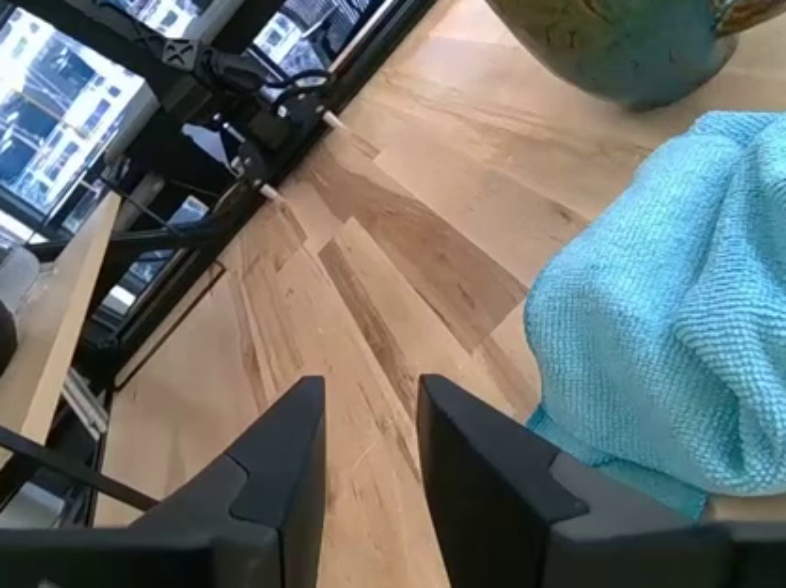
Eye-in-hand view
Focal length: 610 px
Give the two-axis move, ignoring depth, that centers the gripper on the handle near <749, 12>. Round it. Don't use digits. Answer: right: sixteen centimetres and up: eight centimetres
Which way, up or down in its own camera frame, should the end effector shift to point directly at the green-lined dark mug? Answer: up
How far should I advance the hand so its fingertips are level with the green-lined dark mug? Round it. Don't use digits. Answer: eighteen centimetres
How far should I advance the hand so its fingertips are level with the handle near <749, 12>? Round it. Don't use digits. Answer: eighteen centimetres
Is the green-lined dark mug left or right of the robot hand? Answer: right
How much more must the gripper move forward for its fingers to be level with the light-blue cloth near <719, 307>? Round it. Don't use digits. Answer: six centimetres
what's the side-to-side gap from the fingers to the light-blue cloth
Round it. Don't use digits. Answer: right: ten centimetres
